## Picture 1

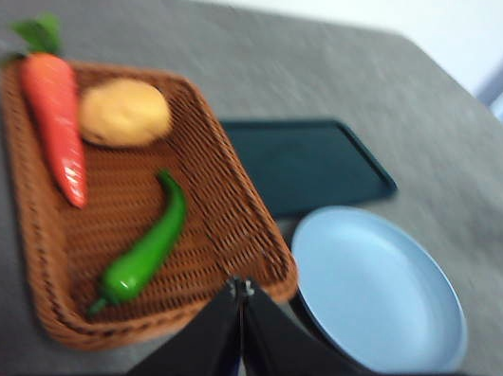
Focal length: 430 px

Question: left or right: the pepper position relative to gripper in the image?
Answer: Left.

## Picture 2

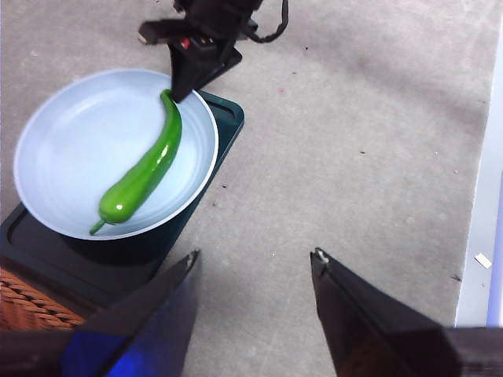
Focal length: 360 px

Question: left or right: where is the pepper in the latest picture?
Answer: Left.

